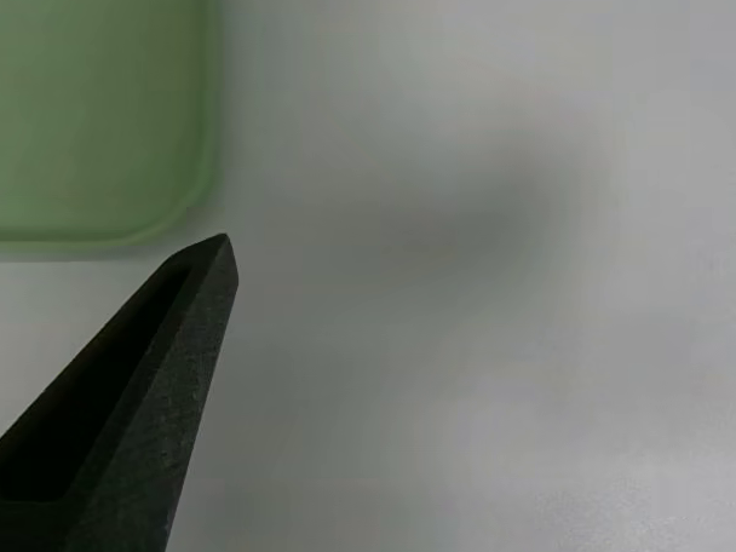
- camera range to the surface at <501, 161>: 0.25 m
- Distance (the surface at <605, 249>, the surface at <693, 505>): 0.09 m
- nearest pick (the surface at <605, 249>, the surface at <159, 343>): the surface at <159, 343>
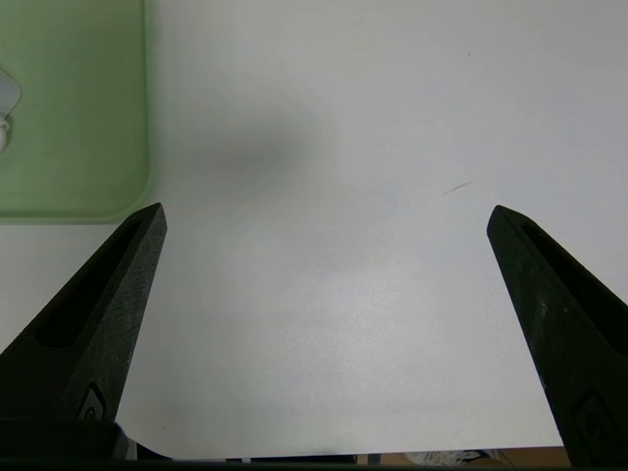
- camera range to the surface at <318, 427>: 0.30 m
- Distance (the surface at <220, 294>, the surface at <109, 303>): 0.19 m
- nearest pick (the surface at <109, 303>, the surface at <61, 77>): the surface at <109, 303>
